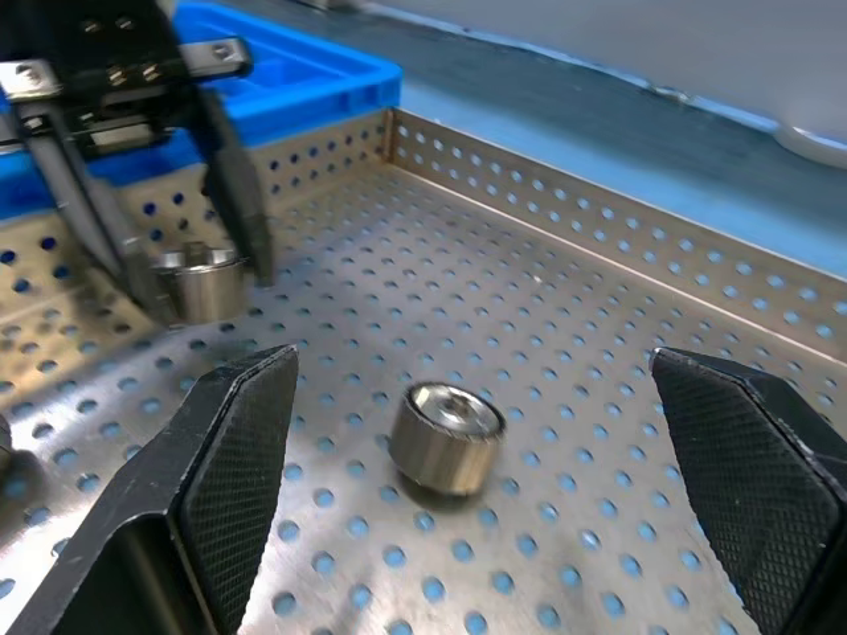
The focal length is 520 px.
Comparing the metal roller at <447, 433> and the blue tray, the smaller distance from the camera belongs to the metal roller.
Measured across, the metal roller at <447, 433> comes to 3.4 centimeters.
